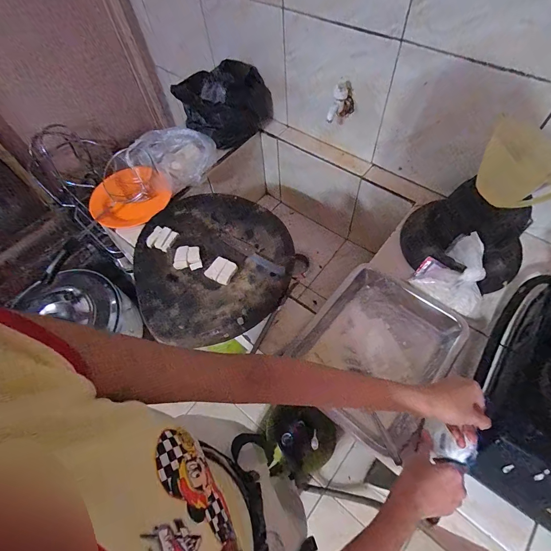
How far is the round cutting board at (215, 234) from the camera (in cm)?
69.0
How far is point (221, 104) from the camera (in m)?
0.84
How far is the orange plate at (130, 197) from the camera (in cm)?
83.4
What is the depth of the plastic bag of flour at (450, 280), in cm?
57.7
